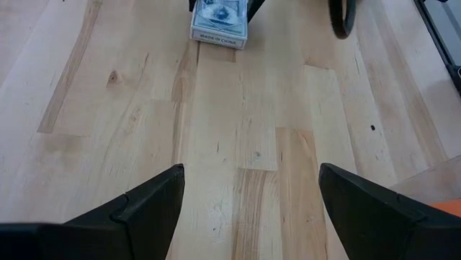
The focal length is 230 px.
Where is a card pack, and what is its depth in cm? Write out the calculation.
Pixel: (219, 21)
Opposite edges: (190, 24), (247, 24)
Span in the image = 247 - 190 = 57 px
Real span: about 6.8 cm
Distance = focal length * real span / span in the image = 230 * 6.8 / 57 = 27.4 cm
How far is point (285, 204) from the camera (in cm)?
21.5
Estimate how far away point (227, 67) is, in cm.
27.0
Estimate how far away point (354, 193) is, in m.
0.081
